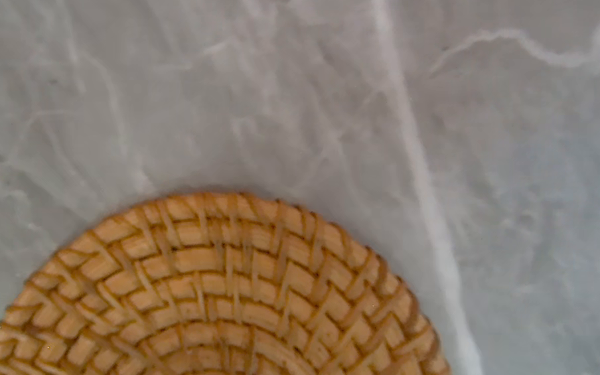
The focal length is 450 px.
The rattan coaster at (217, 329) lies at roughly 91 mm from the camera.
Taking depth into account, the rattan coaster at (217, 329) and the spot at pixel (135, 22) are 64 mm apart.
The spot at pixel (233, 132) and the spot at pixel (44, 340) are 58 mm apart.
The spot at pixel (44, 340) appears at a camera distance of 85 mm.
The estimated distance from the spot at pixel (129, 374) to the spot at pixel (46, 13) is 74 mm.
